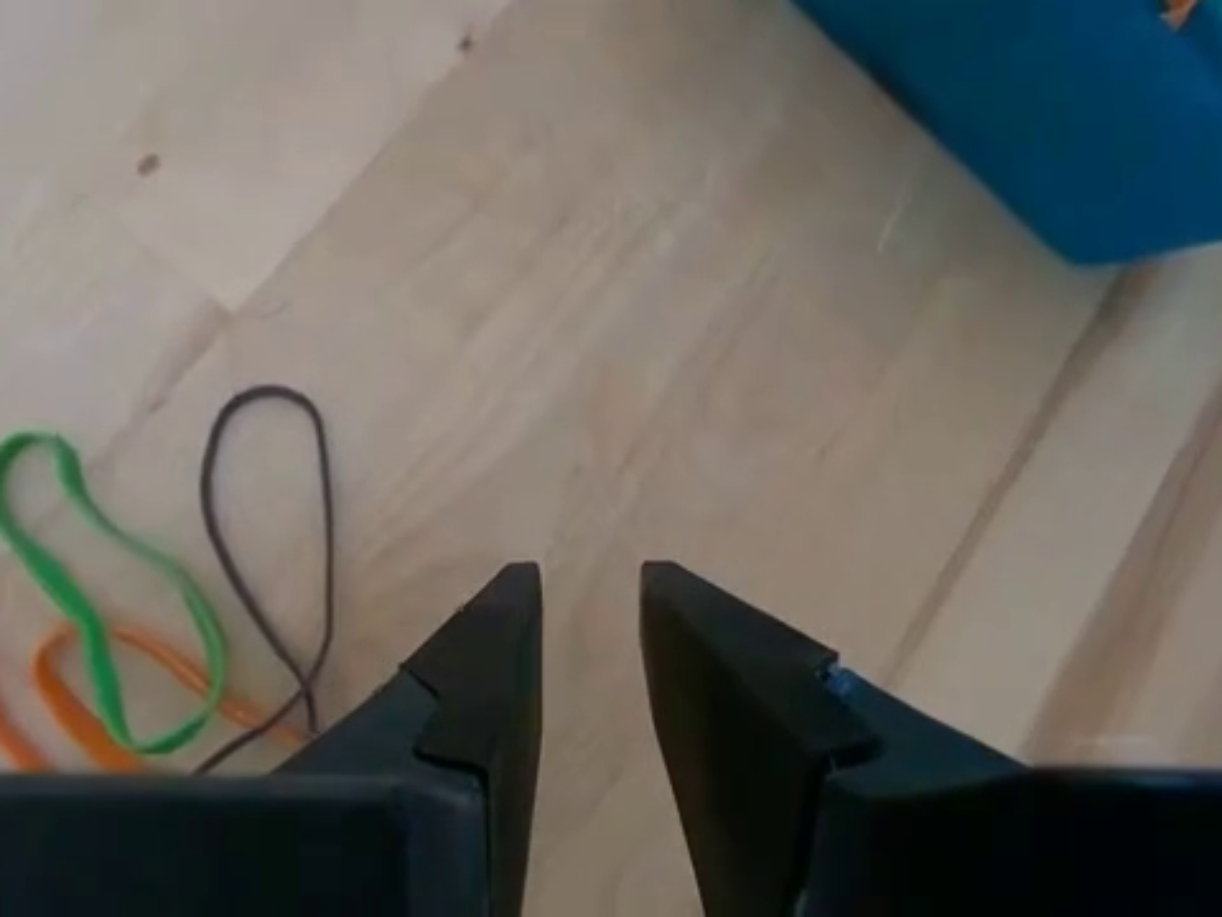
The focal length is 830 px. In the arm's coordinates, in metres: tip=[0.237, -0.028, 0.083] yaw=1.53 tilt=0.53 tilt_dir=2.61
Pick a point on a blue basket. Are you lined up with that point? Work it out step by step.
Blue basket: at (1134, 126)
Going straight down, the gripper lands at: (452, 588)
Error right in the picture ≈ 0.154 m
Error up in the picture ≈ 0.109 m
Picture right, in the arm's axes = (cos(yaw), sin(yaw)) = (cos(1.53), sin(1.53)) = (0.041, 0.999)
Picture up, in the arm's axes = (-sin(yaw), cos(yaw)) = (-0.999, 0.041)
Move = error right · picture right + error up · picture up = 0.154 · (0.041, 0.999) + 0.109 · (-0.999, 0.041) = (-0.103, 0.158) m
Target = tip + move = (0.237, -0.028) + (-0.103, 0.158) = (0.134, 0.130) m
Length of the move = √((-0.103)² + 0.158²) = 0.189 m
Lined up (within 0.02 m)? 0.189 ≥ 0.02, so no
